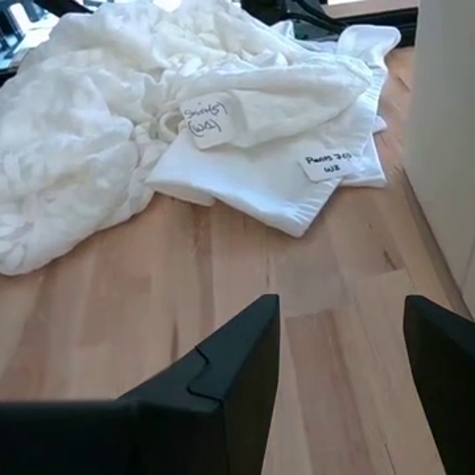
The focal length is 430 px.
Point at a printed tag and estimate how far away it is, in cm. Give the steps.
Pixel: (205, 111)
Opposite edges: (187, 127), (230, 114)
Size in the image = √((230 − 187)² + (127 − 114)²) = 45 px
Actual size ≈ 3.6 cm
Distance = focal length × actual size ÷ size in the image = 430 × 3.6 ÷ 45 = 34.4 cm
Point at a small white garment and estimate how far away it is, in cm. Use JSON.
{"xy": [246, 173], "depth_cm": 33.5}
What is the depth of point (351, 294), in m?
0.273
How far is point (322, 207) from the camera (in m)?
0.332
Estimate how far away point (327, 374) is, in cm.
23.6
